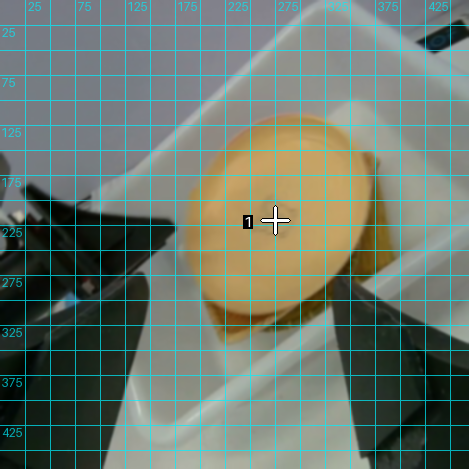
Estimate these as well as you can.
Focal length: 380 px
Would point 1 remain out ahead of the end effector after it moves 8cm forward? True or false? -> True
